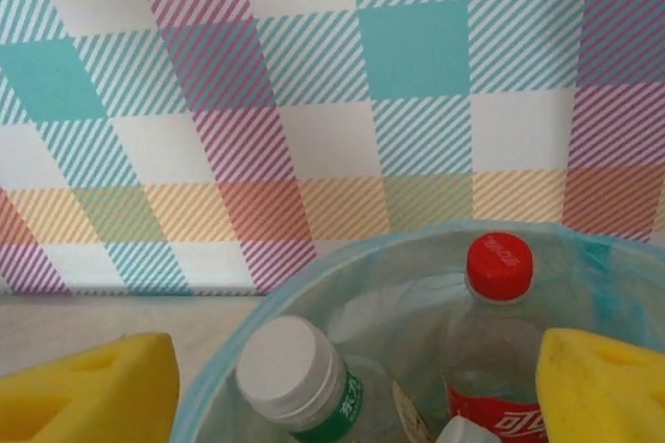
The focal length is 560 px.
Q: Which way, right or left, would the green label @ (305, 384) travel in the picture if someone kicked it straight away from the red label @ (499, 332)? Format: JSON
A: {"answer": "left"}
Q: If a spotlight crossed the photo starting at the left edge, would it light the red label @ (499, 332) before or after lighting the centre? Format: JSON
A: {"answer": "after"}
